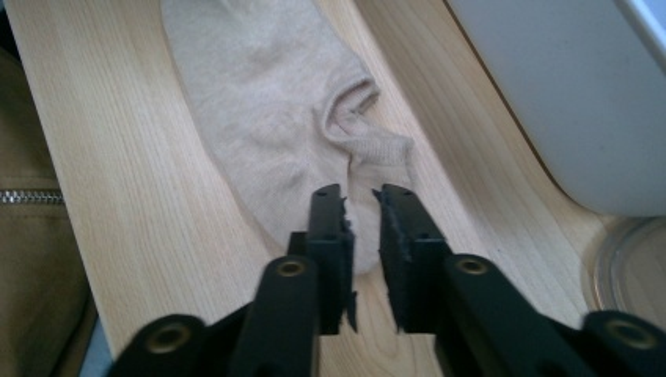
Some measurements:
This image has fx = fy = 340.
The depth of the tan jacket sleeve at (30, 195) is 18.0 centimeters.
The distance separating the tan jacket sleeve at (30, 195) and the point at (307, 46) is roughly 16.7 centimeters.
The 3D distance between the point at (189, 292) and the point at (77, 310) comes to 8.9 centimeters.
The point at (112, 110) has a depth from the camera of 17.5 centimeters.
